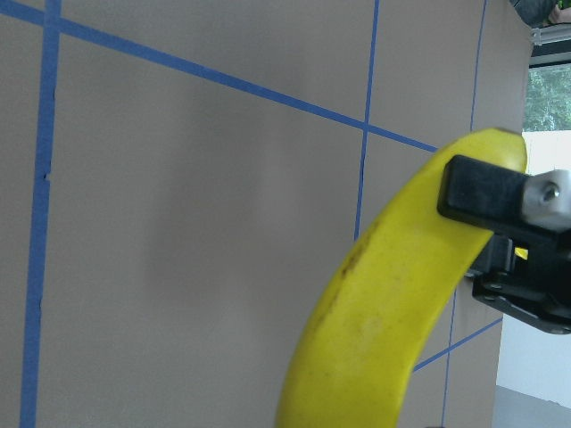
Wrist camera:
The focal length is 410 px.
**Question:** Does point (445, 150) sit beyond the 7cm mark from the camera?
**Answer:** Yes

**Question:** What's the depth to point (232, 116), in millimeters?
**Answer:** 392mm

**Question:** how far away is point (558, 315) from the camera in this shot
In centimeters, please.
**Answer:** 21.1cm

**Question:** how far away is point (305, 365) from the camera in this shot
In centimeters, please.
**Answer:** 15.3cm

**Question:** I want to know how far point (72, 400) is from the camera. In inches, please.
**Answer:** 12.0in

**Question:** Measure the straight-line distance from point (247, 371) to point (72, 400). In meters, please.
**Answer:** 0.179m

